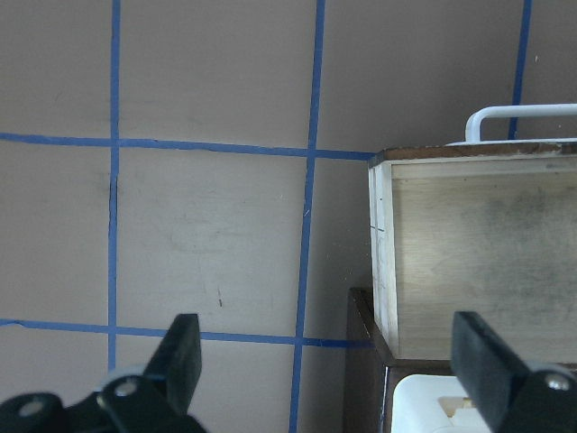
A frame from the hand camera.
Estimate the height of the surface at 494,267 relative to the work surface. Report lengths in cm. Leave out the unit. 12.5
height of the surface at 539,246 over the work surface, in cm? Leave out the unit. 12.2
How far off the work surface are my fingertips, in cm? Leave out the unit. 36.0
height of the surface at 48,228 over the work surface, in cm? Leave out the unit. 0.0
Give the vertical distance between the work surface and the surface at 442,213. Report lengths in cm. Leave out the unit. 11.9
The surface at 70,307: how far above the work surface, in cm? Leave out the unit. 0.0
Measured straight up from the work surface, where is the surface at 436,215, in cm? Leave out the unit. 11.9
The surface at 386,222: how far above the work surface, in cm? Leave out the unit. 16.1
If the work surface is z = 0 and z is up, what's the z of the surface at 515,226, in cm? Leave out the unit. 12.0
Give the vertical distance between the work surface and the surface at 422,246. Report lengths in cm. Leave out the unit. 12.3
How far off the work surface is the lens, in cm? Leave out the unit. 51.4
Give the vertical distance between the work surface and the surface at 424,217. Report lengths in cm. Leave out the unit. 11.9
